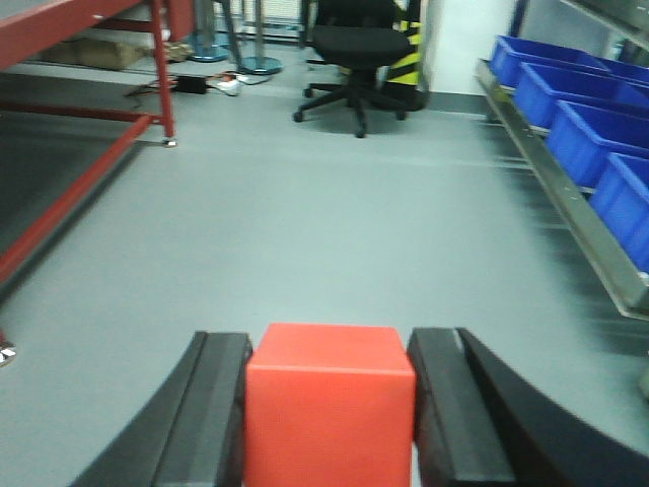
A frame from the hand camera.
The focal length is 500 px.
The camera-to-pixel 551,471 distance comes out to 0.07m.
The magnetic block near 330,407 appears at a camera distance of 0.10m.
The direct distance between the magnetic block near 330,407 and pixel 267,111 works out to 2.85m.
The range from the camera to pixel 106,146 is 2.38m.
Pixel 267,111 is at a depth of 2.84m.
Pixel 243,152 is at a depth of 2.39m.
